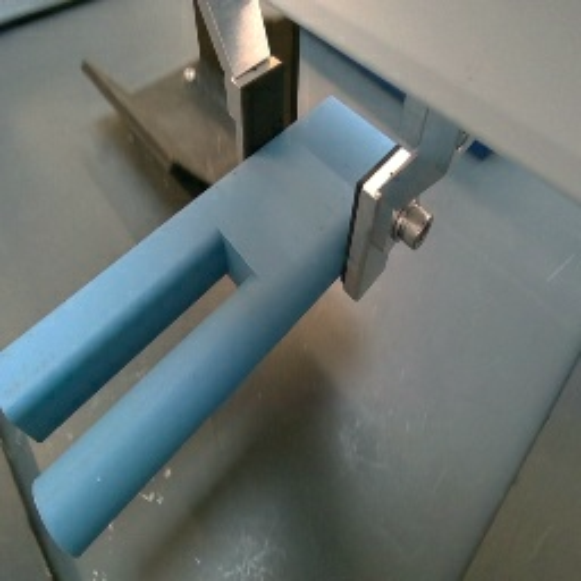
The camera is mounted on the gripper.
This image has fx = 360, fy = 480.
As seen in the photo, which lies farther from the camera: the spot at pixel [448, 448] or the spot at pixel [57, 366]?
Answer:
spot at pixel [448, 448]
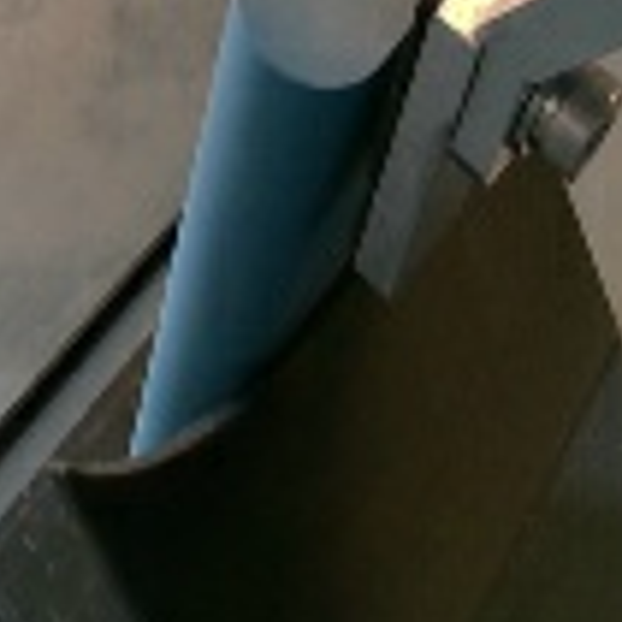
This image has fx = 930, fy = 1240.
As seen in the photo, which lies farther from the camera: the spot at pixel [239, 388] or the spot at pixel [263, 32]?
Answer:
spot at pixel [239, 388]
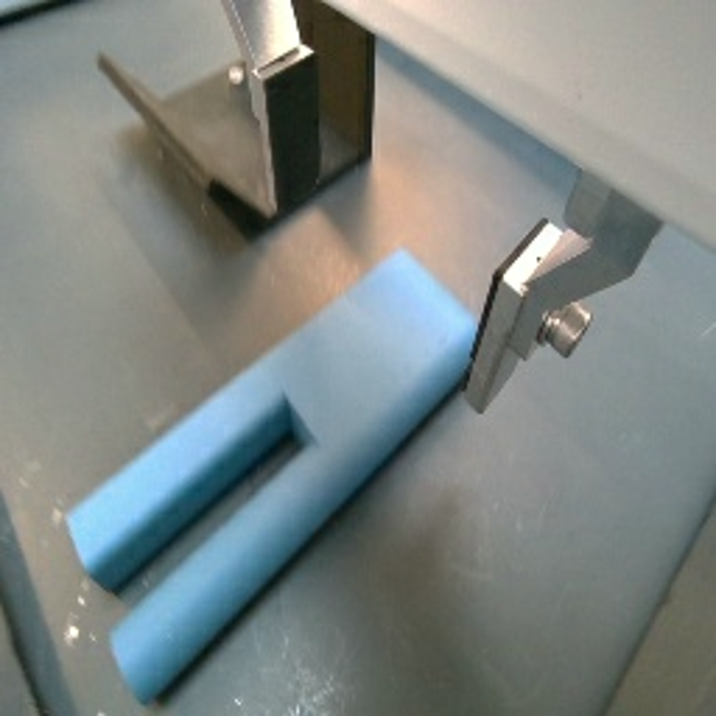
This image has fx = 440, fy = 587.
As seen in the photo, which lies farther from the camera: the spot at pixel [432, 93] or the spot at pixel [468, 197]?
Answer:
spot at pixel [432, 93]
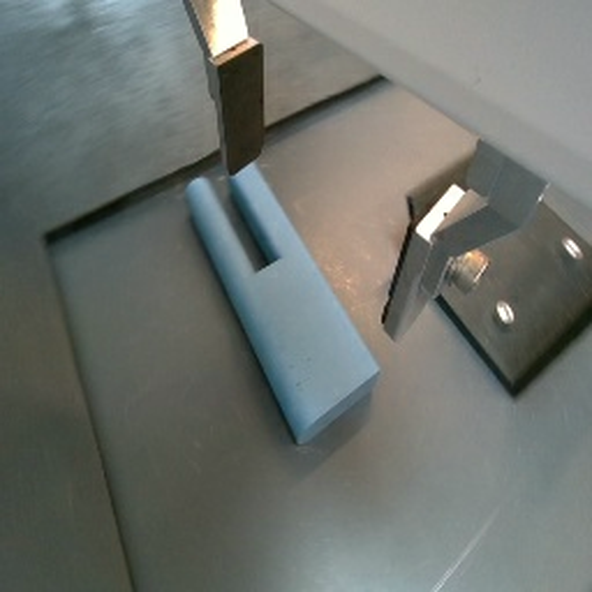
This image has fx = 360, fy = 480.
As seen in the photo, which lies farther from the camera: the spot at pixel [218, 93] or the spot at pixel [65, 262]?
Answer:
spot at pixel [65, 262]
